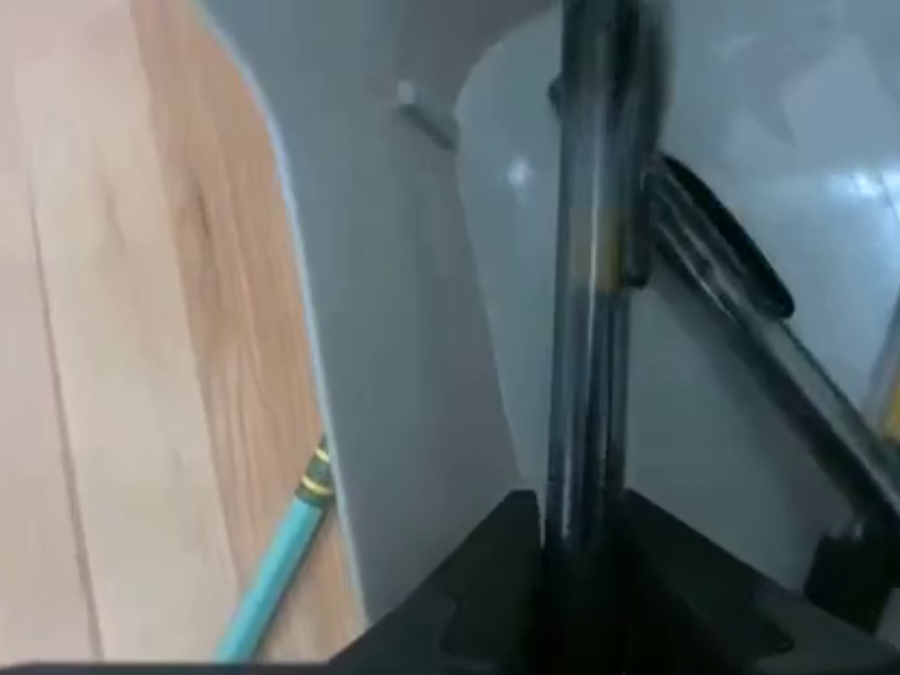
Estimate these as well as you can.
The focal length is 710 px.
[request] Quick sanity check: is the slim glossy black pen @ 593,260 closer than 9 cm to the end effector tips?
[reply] Yes.
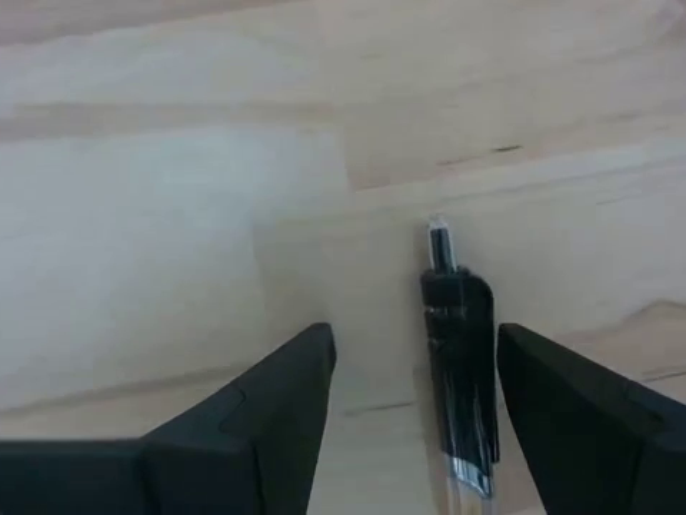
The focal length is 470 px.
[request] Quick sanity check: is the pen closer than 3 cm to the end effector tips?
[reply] Yes.
